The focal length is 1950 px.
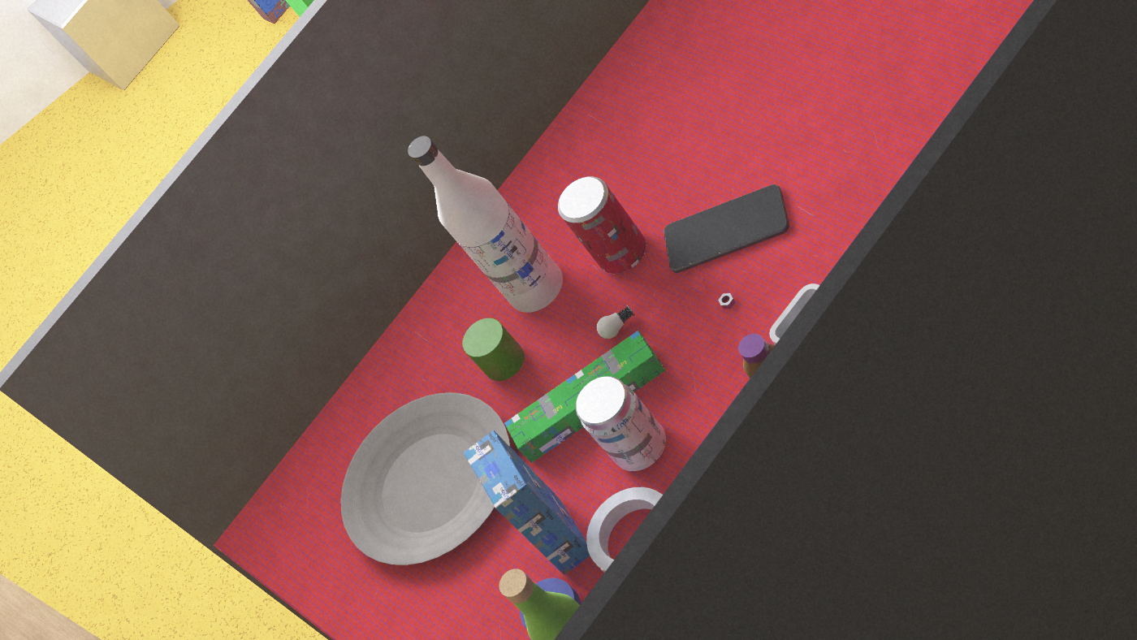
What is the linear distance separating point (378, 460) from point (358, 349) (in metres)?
0.399

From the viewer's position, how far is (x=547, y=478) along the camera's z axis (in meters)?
2.276

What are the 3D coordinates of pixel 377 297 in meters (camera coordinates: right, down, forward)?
(-0.270, -0.031, 2.751)

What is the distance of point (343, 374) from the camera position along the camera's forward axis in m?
2.761

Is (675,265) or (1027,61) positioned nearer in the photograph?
(1027,61)

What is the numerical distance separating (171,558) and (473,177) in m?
1.483

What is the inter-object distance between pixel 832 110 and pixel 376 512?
2.427 feet

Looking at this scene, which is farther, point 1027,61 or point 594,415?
point 594,415

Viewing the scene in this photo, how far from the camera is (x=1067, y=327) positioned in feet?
6.436

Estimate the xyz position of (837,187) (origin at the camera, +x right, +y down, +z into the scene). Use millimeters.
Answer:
(320, -158, 2317)

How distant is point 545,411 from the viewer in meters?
2.284

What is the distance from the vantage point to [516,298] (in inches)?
94.53

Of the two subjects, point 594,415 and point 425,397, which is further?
point 425,397

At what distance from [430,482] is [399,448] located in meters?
0.072

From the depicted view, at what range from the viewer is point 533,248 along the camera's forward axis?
236.6 cm

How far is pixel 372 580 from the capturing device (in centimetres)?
231.0

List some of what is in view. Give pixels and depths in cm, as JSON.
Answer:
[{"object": "nut", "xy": [725, 298], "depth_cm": 229.8}, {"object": "bulb", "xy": [613, 323], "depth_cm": 232.8}]

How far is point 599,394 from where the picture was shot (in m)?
2.163
